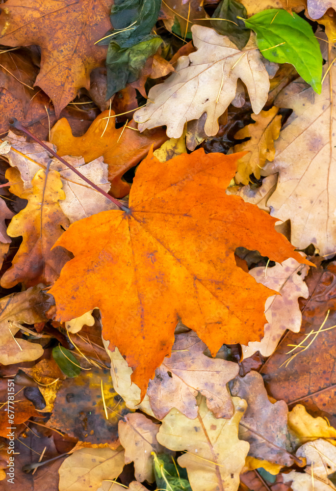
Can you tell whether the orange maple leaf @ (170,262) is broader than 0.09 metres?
Yes.
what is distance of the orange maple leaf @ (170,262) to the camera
0.222 metres.
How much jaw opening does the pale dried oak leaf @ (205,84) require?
0.057 metres.
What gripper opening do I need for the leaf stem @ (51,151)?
0.003 metres.
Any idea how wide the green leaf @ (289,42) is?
0.032 metres.
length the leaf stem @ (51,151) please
0.096 metres.
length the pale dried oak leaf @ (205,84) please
0.087 metres.
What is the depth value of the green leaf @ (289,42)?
0.234 metres.
